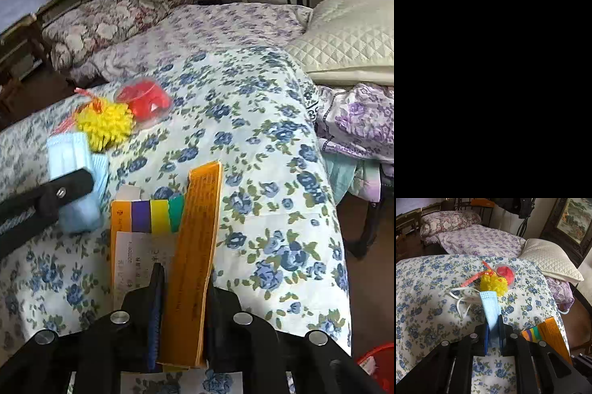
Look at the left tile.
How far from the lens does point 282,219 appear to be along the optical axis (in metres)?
0.133

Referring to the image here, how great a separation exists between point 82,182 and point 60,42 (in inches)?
46.92

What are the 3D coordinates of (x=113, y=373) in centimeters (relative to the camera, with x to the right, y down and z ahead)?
(-2.1, 4.7, 5.0)

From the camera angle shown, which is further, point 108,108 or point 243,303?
point 108,108

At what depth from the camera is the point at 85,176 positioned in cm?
15.7

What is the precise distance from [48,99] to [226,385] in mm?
2143

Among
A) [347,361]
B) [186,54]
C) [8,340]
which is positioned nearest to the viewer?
[347,361]

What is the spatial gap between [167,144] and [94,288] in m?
0.120

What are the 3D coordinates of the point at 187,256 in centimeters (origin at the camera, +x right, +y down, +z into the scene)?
(-0.4, 2.7, 10.8)

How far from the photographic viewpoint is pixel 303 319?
10.3 cm

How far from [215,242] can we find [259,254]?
3.2 centimetres

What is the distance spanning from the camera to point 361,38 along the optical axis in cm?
26.8

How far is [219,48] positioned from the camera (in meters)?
0.582

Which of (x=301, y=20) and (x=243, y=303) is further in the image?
(x=301, y=20)

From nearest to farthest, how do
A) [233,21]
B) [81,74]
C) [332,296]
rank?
[332,296] < [233,21] < [81,74]

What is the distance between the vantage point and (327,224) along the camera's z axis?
0.415 ft

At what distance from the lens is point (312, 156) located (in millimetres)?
154

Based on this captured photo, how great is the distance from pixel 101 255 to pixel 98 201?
4.0 cm

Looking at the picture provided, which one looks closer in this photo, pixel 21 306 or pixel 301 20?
pixel 21 306

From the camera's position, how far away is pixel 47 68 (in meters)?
2.074

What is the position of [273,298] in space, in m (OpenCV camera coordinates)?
(0.039, 0.050, 0.112)

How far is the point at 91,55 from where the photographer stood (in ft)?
3.108

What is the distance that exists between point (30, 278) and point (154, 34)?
113.5 cm
